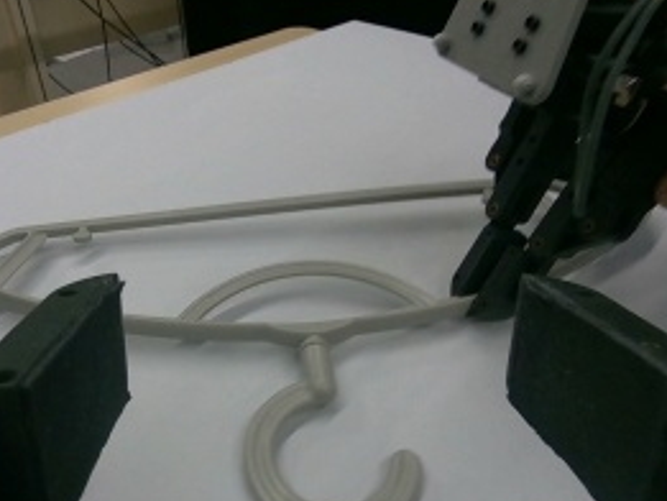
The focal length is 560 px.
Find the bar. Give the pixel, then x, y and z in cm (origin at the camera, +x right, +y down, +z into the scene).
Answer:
(392, 320), at (2.6, 3.2, 25.7)

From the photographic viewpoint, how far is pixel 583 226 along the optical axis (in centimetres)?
22.9

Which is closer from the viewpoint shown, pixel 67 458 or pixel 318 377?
pixel 67 458

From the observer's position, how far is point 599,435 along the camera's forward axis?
0.083 meters

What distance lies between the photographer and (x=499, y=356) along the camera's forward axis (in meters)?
0.252

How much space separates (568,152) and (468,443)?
130 millimetres

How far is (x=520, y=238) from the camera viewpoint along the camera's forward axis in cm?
26.4

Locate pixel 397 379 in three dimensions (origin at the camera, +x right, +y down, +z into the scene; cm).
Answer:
(2.7, 5.5, 23.9)

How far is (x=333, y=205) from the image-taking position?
1.094 ft

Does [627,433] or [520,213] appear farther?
[520,213]

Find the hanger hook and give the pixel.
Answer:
(333, 471)

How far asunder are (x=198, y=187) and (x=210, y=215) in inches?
1.86

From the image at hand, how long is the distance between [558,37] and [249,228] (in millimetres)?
191

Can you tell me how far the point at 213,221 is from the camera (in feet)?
1.075

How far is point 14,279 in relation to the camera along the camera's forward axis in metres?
0.278

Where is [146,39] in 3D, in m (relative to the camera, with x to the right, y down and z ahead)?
(-0.608, -0.686, 1.765)

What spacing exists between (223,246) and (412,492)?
168 millimetres

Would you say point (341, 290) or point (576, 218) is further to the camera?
point (341, 290)

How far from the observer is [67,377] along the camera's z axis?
0.071 metres
